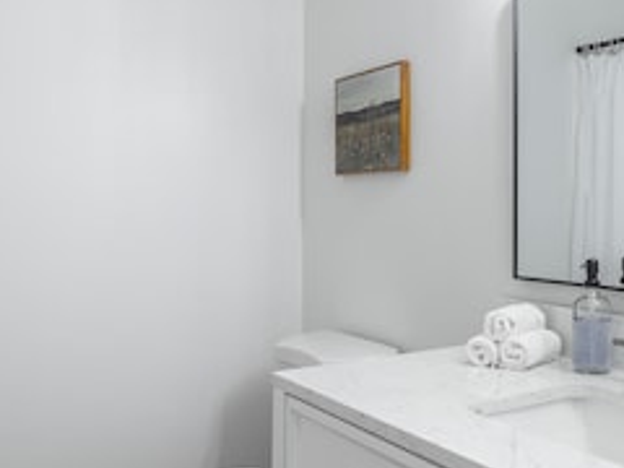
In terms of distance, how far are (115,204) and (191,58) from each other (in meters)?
0.53

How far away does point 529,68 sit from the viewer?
5.55 ft

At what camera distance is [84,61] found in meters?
2.47

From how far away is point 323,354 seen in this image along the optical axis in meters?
2.23

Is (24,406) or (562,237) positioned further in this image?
(24,406)

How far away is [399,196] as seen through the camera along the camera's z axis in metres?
2.24

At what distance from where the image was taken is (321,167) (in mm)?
2661

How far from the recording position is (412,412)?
123 centimetres

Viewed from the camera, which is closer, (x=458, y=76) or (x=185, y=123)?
(x=458, y=76)

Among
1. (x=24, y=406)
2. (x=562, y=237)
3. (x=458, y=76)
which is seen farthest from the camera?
(x=24, y=406)

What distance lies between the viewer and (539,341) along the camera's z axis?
150cm

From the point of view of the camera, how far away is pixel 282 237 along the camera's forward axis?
2752mm

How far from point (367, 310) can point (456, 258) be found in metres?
0.47

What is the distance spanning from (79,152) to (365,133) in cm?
85

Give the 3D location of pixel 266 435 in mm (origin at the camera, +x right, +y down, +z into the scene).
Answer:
(-129, 684, 2707)

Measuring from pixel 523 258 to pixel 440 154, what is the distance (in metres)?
0.45

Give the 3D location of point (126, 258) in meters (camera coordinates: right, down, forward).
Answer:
(-0.54, 0.07, 2.53)

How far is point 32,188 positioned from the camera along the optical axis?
2424 millimetres

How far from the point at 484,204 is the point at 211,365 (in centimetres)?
118

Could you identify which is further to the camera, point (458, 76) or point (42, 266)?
point (42, 266)

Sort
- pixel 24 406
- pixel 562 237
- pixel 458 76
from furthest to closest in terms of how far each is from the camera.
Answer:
pixel 24 406 → pixel 458 76 → pixel 562 237

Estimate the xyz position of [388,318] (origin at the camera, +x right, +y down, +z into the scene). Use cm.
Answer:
(24, 25, 227)

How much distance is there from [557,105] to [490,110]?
26 centimetres
